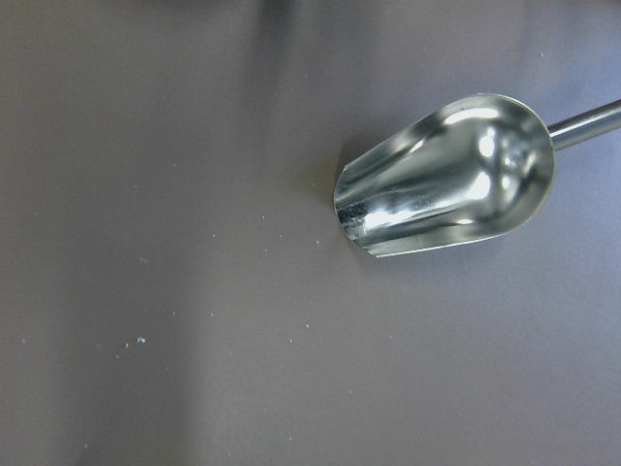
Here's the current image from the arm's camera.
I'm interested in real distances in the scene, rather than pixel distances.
I'd like to know the distance between the spot at (x=518, y=155) and the spot at (x=245, y=229). Answer: 7.7 inches.
So how far is the spot at (x=581, y=449) from the spot at (x=210, y=255)? Answer: 13.3 inches.
Which is further off, the spot at (x=581, y=449) or the spot at (x=518, y=155)? Answer: The spot at (x=581, y=449).
please estimate depth for the spot at (x=210, y=255) Answer: 12.7 inches.
Please report the distance between the lens and the spot at (x=125, y=162). Answer: 12.3 inches.
Estimate the real-world distance between the spot at (x=125, y=162) and the spot at (x=177, y=410). Answer: 7.1 inches.
Compute the depth of the spot at (x=108, y=100) in camera coordinates. Answer: 12.2 inches.
Find out if the spot at (x=245, y=229) is farther than 20 inches from the camera Answer: No.
